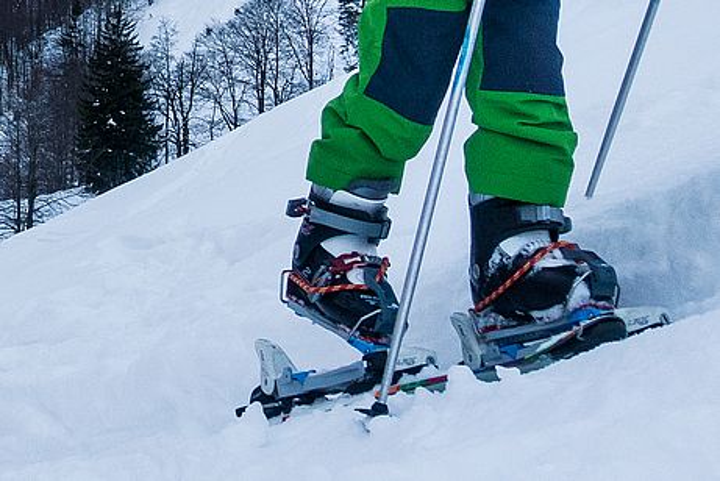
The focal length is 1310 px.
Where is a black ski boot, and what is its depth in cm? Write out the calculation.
Location: (344, 264)
Endpoints: (335, 191), (356, 347)
Apparent span = √((356 − 335)² + (347 − 191)²) = 157 px
True span ≈ 32.0 cm
Depth = focal length × true span ÷ apparent span = 1310 × 32.0 ÷ 157 = 267.0 cm
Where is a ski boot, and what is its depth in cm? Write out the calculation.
Location: (533, 289)
Endpoints: (488, 197), (564, 358)
Apparent span = √((564 − 488)² + (358 − 197)²) = 178 px
True span ≈ 33.2 cm
Depth = focal length × true span ÷ apparent span = 1310 × 33.2 ÷ 178 = 244.3 cm
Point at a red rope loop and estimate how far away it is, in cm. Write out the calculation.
Location: (520, 274)
Endpoints: (474, 309), (566, 241)
Apparent span = √((566 − 474)² + (309 − 241)²) = 114 px
True span ≈ 21.4 cm
Depth = focal length × true span ÷ apparent span = 1310 × 21.4 ÷ 114 = 245.9 cm
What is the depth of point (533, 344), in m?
2.391
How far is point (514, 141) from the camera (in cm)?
244.9
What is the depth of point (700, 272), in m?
2.730
